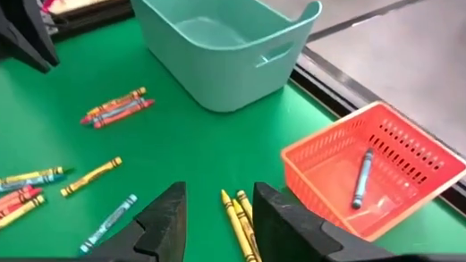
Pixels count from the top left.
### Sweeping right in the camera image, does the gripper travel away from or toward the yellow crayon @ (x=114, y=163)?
away from

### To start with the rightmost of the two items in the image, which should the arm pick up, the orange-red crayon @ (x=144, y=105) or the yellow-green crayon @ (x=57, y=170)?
the orange-red crayon

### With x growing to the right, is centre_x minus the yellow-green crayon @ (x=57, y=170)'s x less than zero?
no

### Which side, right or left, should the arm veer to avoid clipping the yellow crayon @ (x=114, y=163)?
right

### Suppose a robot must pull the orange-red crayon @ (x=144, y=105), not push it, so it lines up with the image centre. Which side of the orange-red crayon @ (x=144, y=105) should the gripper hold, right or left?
right

